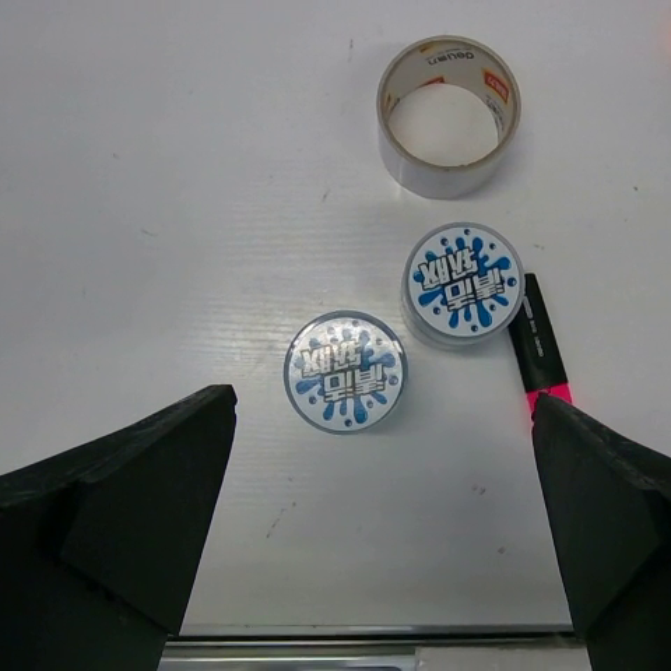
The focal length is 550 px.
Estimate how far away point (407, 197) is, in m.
0.359
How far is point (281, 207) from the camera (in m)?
0.356
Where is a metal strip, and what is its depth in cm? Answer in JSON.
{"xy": [373, 650], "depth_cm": 33.3}
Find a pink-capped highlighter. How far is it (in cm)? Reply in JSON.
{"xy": [540, 350], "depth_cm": 33.9}
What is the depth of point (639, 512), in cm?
8.1
